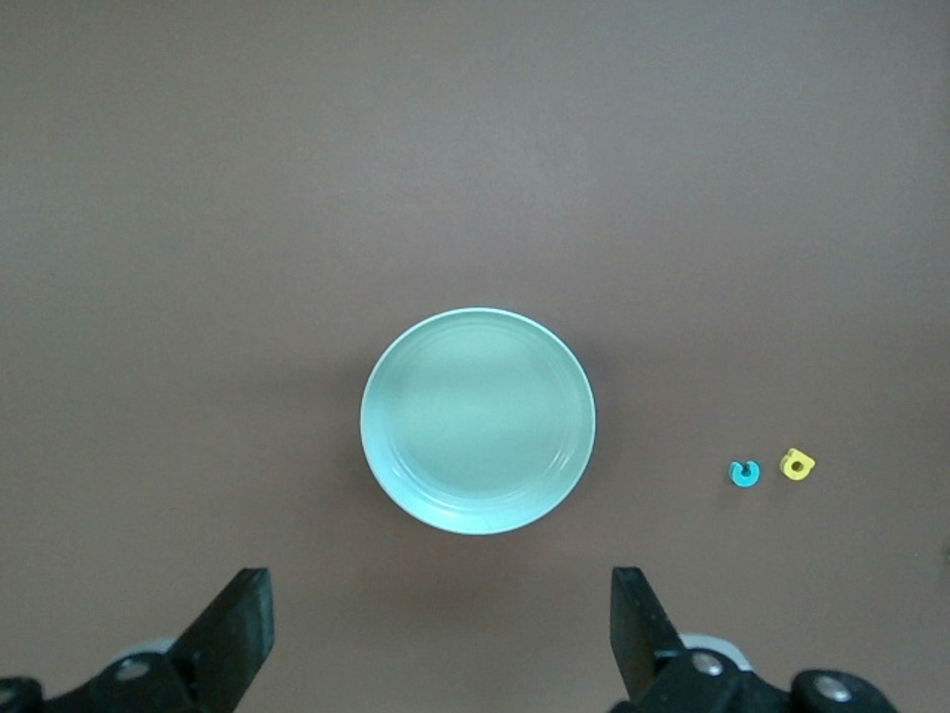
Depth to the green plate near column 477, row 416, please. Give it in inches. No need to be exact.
20 inches or so.
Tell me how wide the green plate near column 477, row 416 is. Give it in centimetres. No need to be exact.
About 20 centimetres across.
